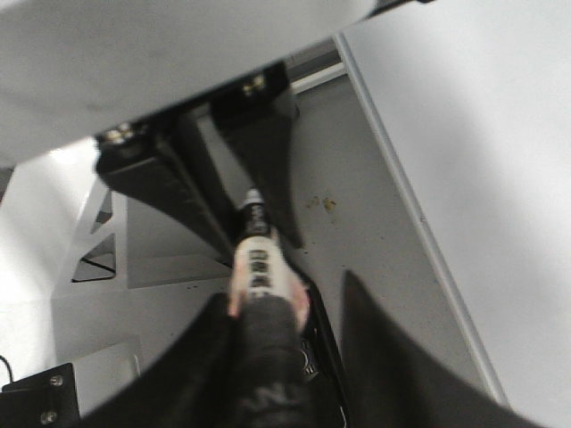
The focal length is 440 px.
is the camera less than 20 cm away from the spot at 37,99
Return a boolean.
True

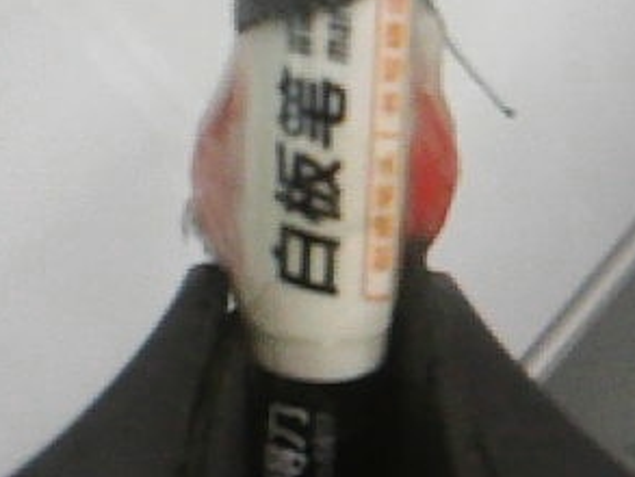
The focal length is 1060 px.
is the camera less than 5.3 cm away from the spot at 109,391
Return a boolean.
False

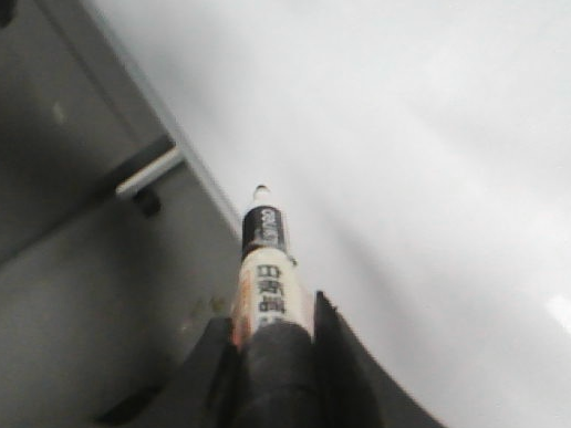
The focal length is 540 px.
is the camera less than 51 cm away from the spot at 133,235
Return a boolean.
False

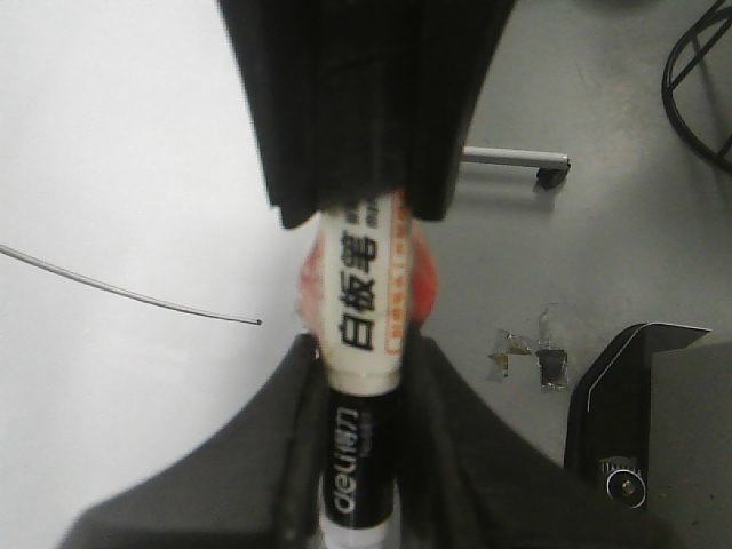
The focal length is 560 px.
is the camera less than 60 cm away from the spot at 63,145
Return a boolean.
True

